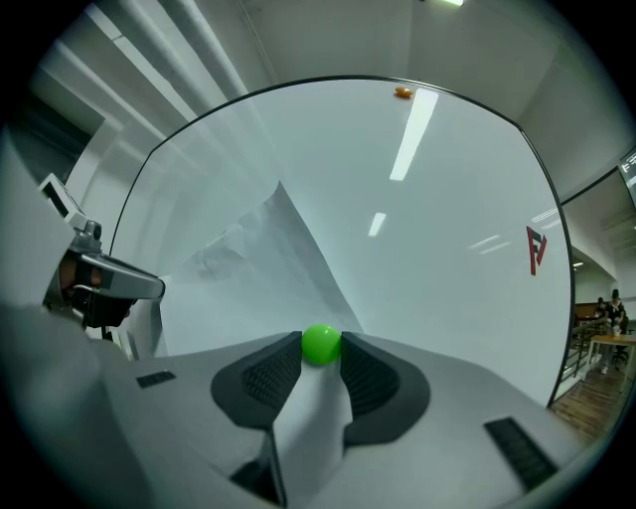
### Who is nearer to the camera, pixel (427, 289) or pixel (361, 171)?
pixel (427, 289)

### Can you tell how far pixel (408, 213) is from the camera (millimetres)?
114mm

### Give the depth of pixel (315, 193) relative to the camera. Report lengths in millimetres.
133mm

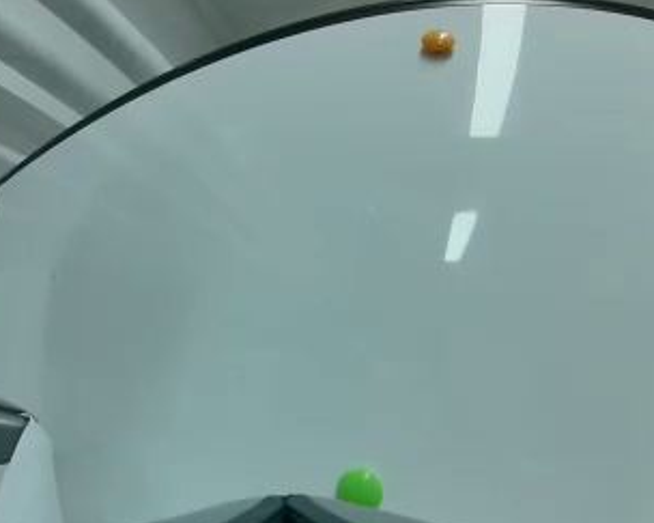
### Who is nearer to the camera, pixel (437, 351) or pixel (384, 162)?
pixel (437, 351)

### Can you tell how far pixel (102, 209) is from the camera (millimetres)?
338mm

### Give the depth of pixel (491, 308) relative to the camera. Report lengths in millimetres.
196mm

